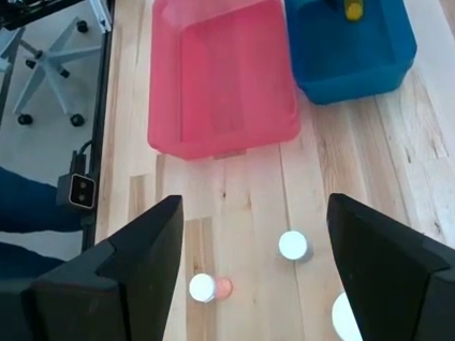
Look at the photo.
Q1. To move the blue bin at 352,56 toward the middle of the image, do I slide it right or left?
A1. left

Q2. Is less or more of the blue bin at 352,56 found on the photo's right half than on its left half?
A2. more

